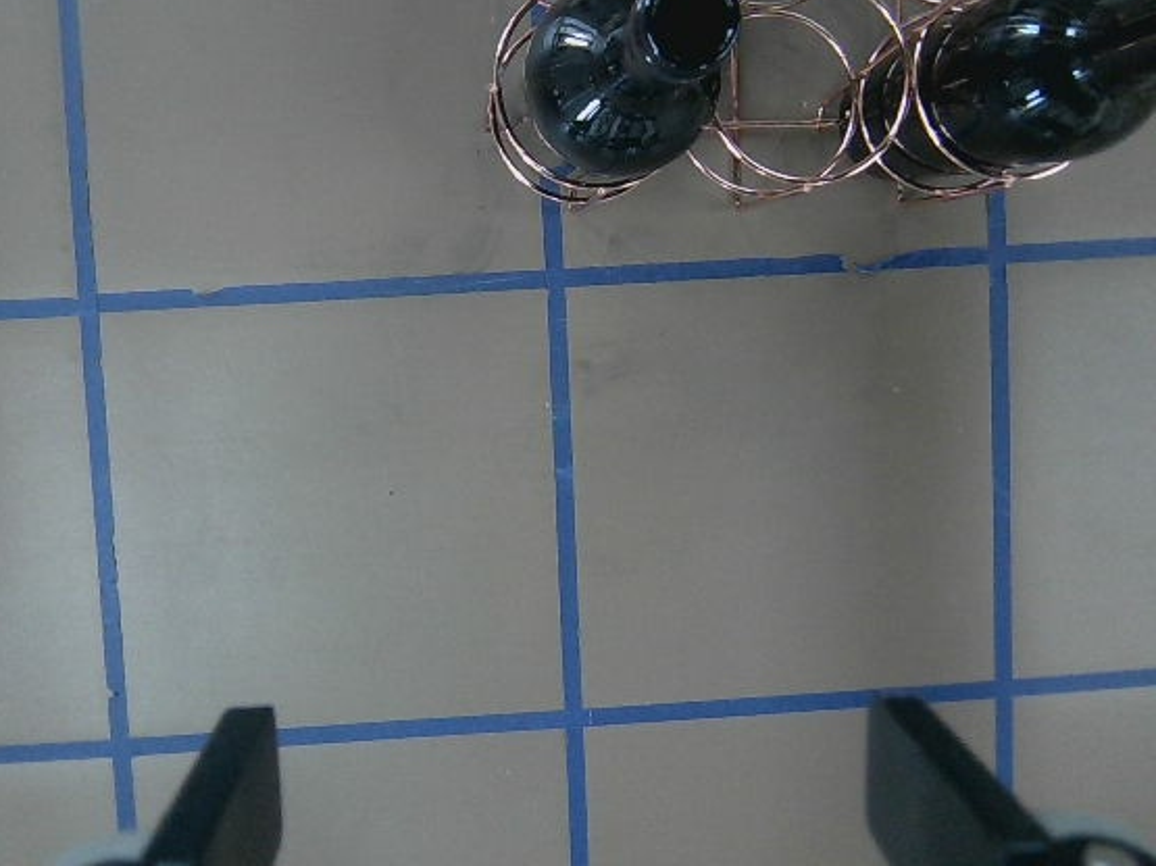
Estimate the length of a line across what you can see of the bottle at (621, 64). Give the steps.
Real span ≈ 6.8 cm
Edge pixels: (534, 38), (717, 94)
Span in pixels = √((717 − 534)² + (94 − 38)²) = 191 px
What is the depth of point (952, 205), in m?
0.518
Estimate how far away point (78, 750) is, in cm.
52.3
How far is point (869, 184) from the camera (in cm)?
51.5
